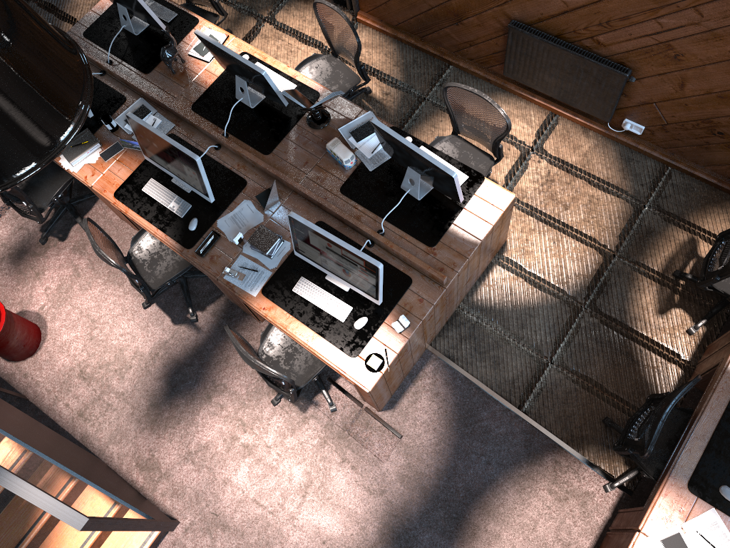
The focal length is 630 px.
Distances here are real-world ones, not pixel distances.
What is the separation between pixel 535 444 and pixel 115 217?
403 centimetres

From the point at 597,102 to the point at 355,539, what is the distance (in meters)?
3.83

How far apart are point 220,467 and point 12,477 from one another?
1.67 m

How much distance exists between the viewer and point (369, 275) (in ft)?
12.9

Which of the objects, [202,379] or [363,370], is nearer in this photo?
[363,370]

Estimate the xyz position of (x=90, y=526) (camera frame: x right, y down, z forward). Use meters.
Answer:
(-1.52, 1.40, 3.50)

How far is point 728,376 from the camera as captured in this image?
3845 millimetres

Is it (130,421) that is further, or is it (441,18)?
(441,18)

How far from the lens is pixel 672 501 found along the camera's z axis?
3.63m

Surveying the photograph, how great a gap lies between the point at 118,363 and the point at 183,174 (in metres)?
1.70

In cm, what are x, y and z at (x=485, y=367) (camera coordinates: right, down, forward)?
(91, 70, 479)

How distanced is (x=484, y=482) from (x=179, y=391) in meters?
2.43

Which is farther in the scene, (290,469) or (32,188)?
(32,188)

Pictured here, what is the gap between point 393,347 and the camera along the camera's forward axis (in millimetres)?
4162

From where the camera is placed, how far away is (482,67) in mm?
5714

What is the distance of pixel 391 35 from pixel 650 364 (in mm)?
3758

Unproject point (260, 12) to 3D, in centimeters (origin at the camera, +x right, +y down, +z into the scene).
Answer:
(-106, -265, 640)

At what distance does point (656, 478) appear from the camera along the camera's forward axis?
390 cm

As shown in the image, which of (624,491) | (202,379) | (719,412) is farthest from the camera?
(202,379)

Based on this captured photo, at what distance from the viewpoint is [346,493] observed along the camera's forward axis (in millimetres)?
4552

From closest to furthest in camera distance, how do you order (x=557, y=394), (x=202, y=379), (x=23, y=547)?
1. (x=23, y=547)
2. (x=557, y=394)
3. (x=202, y=379)

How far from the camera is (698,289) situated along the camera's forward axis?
15.8ft

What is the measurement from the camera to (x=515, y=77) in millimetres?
5430
